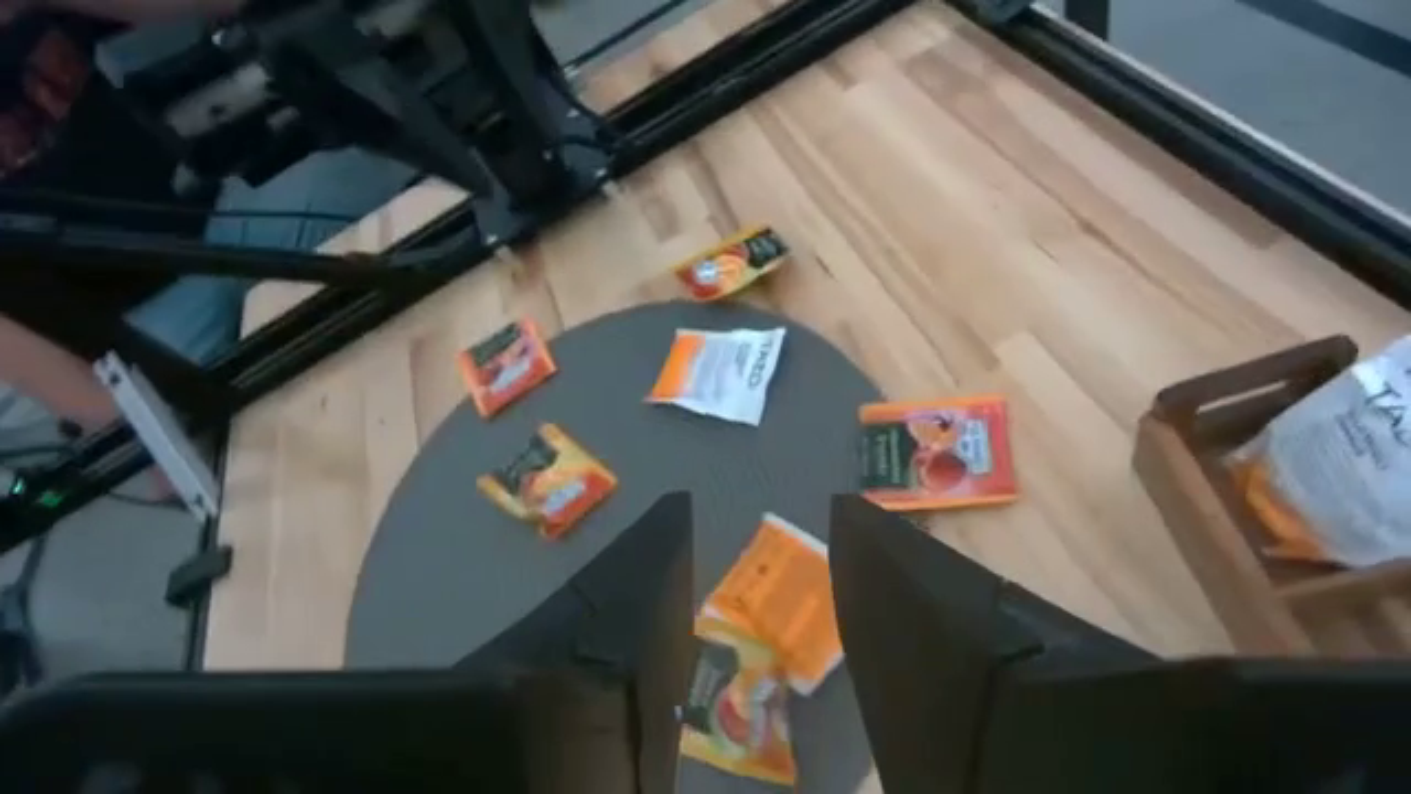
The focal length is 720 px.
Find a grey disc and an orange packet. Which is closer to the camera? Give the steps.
Grey disc: at (464, 570), depth ~ 45.4 cm
Orange packet: at (508, 362), depth ~ 53.7 cm
Compare the depths: 45.4 < 53.7
Answer: grey disc
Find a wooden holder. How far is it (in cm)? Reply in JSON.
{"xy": [1295, 607], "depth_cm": 25.3}
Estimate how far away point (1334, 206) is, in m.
0.35
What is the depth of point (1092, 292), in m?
0.39
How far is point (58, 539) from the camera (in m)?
0.67
